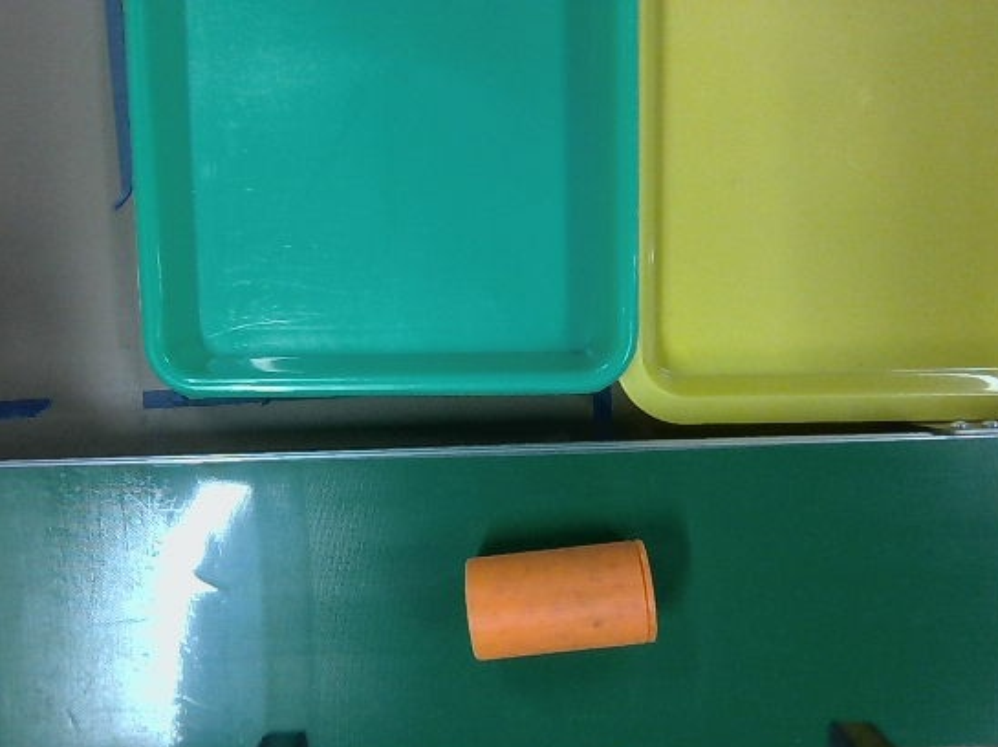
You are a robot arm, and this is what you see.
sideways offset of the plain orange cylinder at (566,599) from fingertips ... Right: 1.7 cm
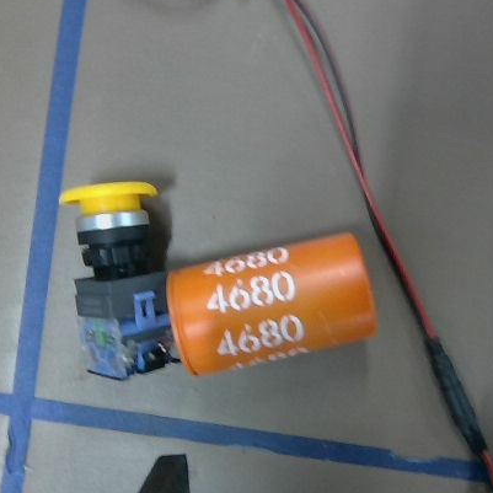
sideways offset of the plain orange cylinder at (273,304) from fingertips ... Left: 2.9 cm
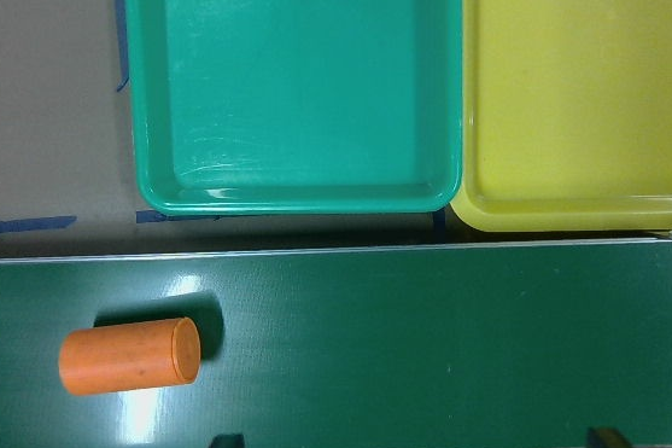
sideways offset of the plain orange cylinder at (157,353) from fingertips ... Left: 15.6 cm
